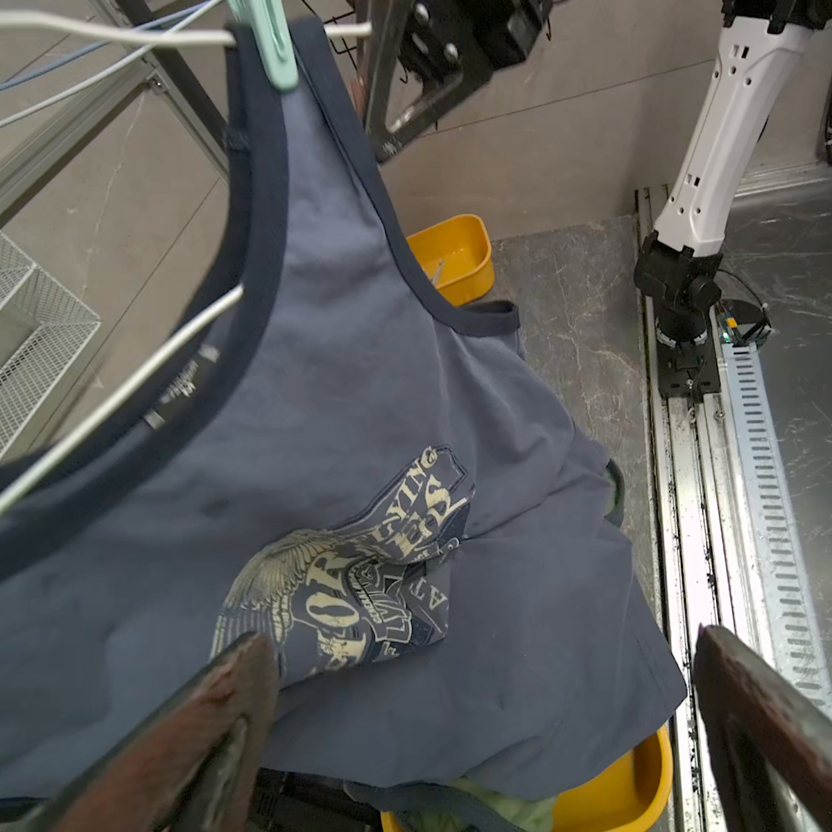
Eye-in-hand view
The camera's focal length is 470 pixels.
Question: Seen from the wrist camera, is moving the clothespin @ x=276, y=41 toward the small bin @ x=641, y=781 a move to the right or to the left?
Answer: right

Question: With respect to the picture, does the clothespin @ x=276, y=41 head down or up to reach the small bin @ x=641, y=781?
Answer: down

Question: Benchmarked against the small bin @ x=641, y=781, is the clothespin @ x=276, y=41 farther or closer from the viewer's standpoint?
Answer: closer

